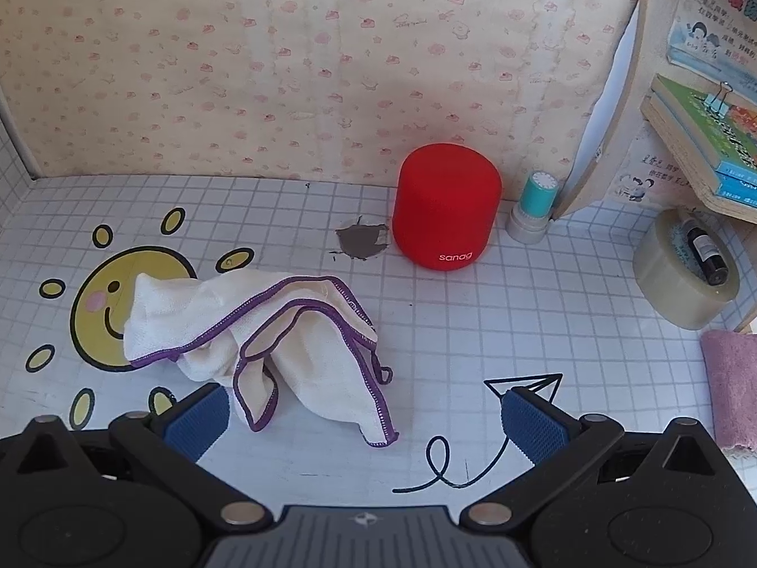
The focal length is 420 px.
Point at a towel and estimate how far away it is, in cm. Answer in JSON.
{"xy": [224, 329], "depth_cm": 24.3}
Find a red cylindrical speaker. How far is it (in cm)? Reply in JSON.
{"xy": [450, 189], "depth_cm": 28.1}
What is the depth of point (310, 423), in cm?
25.9
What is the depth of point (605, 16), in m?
0.21
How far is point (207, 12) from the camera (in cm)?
24.4
